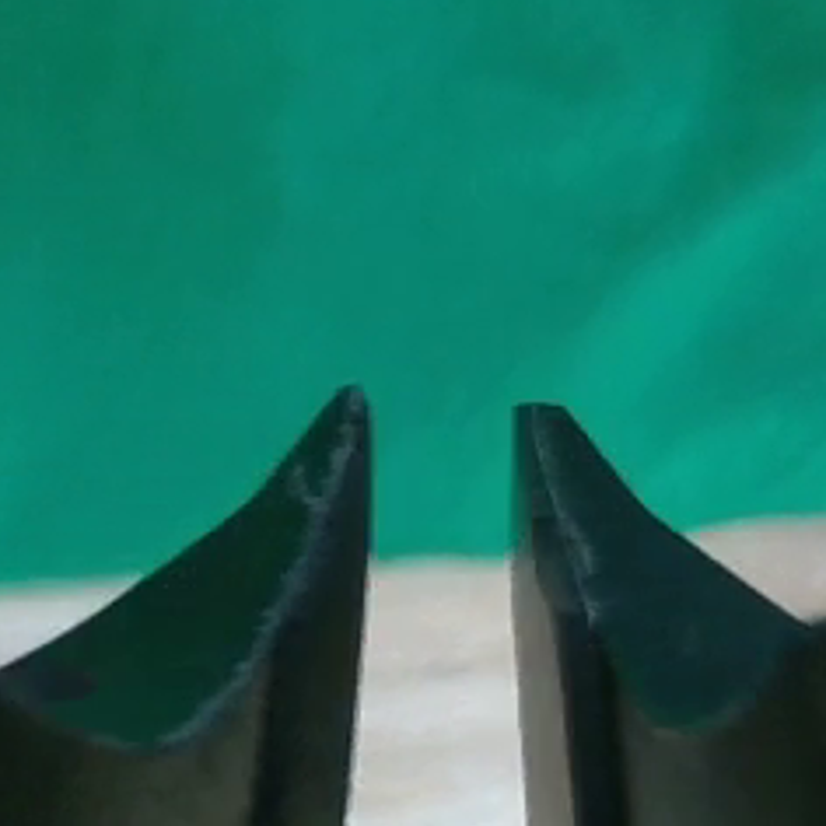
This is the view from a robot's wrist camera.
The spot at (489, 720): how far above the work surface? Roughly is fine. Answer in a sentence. It's 0 mm up.
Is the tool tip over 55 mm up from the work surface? yep
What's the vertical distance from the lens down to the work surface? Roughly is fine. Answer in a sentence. It's 211 mm up.
